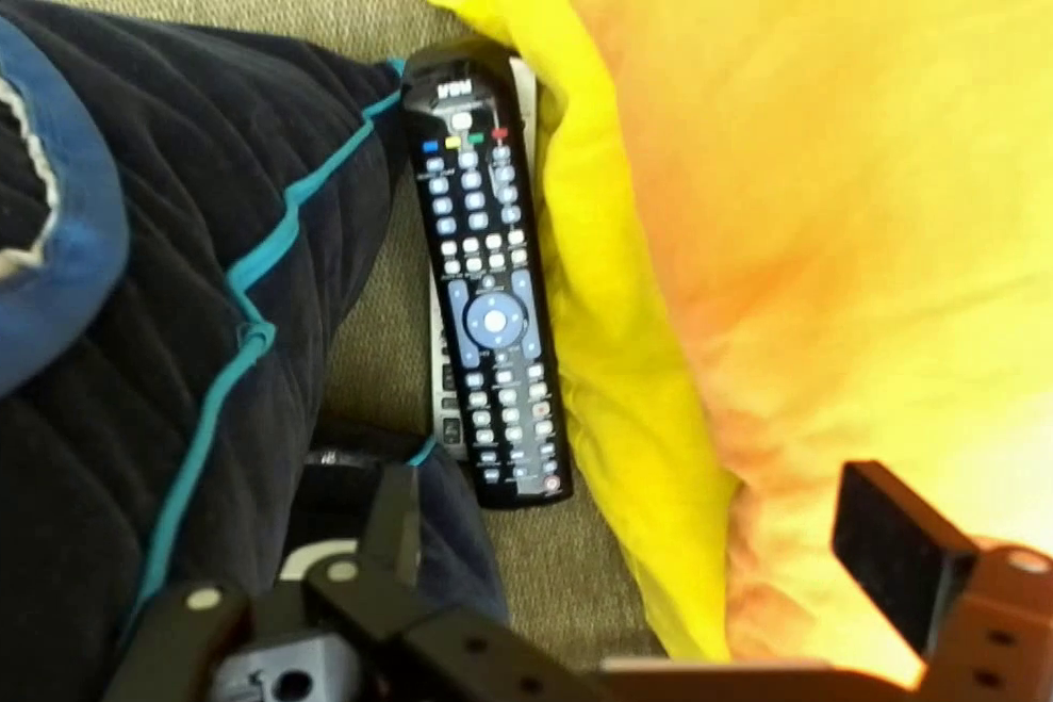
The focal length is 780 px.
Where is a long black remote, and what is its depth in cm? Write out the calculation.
Position in the image: (461, 113)
Edges: (451, 43), (523, 506)
Size in pixels = sqrt((523 - 451)**2 + (506 - 43)**2) = 469 px
True size ~ 21.4 cm
Depth = focal length * true size / size in pixels = 780 * 21.4 / 469 = 35.6 cm
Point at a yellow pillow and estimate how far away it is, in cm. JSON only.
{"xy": [660, 483], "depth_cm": 33.2}
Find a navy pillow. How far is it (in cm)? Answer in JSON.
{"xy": [73, 307], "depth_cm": 12.8}
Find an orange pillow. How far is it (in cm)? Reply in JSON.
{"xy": [891, 150], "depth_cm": 17.3}
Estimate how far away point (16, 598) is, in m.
0.099
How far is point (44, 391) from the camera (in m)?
0.121
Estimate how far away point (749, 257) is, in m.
0.205
